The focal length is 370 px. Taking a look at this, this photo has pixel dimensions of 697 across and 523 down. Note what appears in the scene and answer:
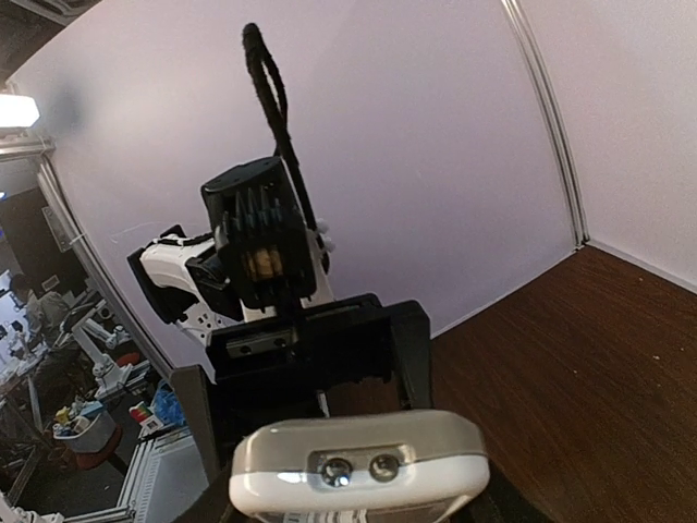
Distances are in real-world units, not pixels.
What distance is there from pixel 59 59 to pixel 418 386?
0.832 m

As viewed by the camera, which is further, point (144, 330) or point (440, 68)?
point (144, 330)

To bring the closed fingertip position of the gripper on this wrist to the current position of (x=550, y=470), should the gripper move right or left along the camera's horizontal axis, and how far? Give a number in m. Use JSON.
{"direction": "right", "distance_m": 0.259}

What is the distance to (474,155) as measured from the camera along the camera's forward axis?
0.718 m

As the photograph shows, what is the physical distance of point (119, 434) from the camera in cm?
147.4

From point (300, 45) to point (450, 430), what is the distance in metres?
0.689

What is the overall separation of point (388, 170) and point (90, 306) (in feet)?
2.300

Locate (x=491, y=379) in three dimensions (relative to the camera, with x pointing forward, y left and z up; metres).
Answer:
(0.582, -0.237, -0.206)

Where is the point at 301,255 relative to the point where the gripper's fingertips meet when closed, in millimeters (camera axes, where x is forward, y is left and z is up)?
(64, 24, 56)

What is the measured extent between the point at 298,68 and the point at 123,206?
1.388 feet

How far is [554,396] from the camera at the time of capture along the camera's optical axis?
48.7 centimetres

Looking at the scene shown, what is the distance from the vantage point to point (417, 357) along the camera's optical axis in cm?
16.9

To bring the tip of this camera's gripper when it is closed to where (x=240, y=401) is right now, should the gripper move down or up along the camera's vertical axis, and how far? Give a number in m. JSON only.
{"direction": "down", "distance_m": 0.027}

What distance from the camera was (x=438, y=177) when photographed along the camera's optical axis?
716 millimetres

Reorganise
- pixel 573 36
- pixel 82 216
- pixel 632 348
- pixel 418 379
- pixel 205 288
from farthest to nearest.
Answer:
pixel 82 216 → pixel 573 36 → pixel 632 348 → pixel 205 288 → pixel 418 379

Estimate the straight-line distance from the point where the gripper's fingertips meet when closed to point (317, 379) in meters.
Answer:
0.111

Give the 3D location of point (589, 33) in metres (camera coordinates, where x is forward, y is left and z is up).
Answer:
(0.497, -0.437, 0.418)

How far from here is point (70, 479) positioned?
1897 mm

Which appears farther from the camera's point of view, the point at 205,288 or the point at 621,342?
the point at 621,342

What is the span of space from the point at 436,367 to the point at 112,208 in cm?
70.1

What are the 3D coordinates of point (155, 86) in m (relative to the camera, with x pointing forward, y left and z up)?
(0.562, 0.365, 0.318)

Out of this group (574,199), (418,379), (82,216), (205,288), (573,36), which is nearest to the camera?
(418,379)

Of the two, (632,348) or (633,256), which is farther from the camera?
(633,256)

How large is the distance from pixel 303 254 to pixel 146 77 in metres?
0.631

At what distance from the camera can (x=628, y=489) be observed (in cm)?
30.0

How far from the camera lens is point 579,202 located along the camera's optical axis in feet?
2.544

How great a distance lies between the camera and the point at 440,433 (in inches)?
2.39
